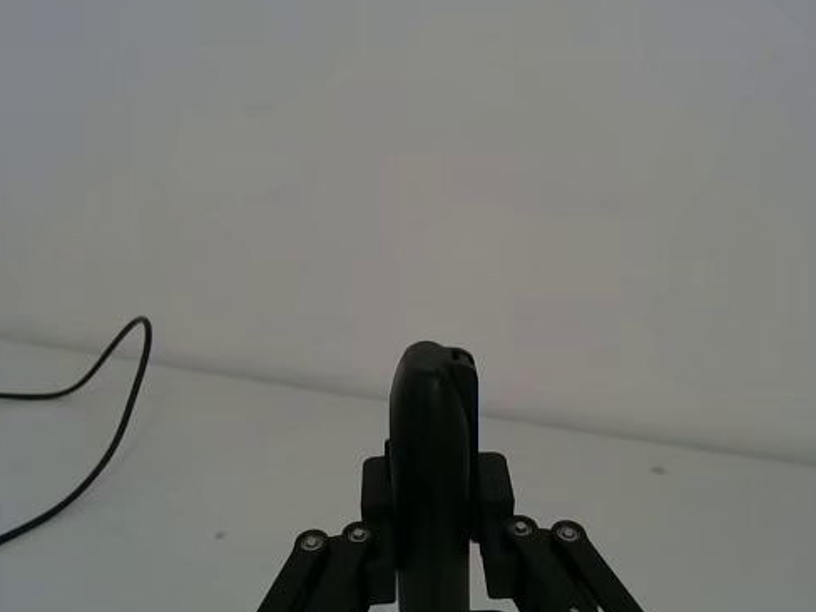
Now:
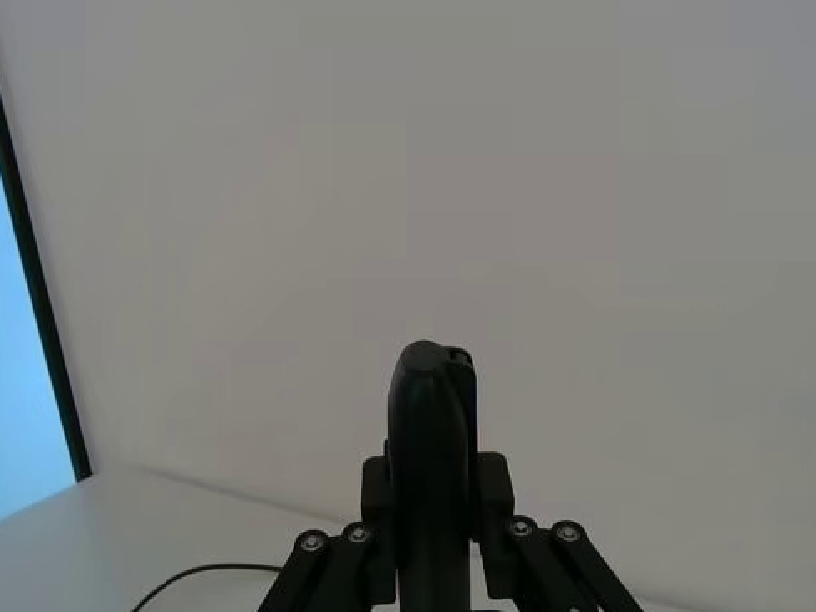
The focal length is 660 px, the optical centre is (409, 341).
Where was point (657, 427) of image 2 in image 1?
[435, 221]
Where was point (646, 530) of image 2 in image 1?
[421, 333]
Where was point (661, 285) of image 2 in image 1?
[444, 60]
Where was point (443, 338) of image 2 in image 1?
[209, 124]
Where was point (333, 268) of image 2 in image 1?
[70, 32]
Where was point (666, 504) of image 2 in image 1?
[441, 304]
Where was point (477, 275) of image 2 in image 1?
[246, 44]
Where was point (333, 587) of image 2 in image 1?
on the gripper
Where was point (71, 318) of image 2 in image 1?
out of view
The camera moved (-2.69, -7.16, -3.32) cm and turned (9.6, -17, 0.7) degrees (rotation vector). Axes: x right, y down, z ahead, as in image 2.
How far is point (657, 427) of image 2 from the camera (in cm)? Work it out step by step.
In image 1: (435, 221)
Lens distortion: small
Without the rotation = (435, 221) rotated by (-9.6, 17, -0.7) degrees = (637, 329)
Parallax in y = 329 - 427 = -98 px
Pixels from centre = 329 - 341 = -12 px
Depth = (focal length * move down - pixels from centre * move ahead) / parallax = (660 * (-7.16) - (-12) * (-3.32)) / (-98) = (-4725.6 - 39.84) / (-98) = -4765.44 / (-98) = 48.6 cm
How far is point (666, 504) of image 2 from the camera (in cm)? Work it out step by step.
In image 1: (441, 304)
Lens distortion: small
Without the rotation = (441, 304) rotated by (-9.6, 17, -0.7) degrees = (648, 415)
Parallax in y = 415 - 504 = -89 px
Pixels from centre = 415 - 341 = 74 px
Depth = (focal length * move down - pixels from centre * move ahead) / parallax = (660 * (-7.16) - 74 * (-3.32)) / (-89) = (-4725.6 - (-245.68)) / (-89) = -4479.92 / (-89) = 50.3 cm
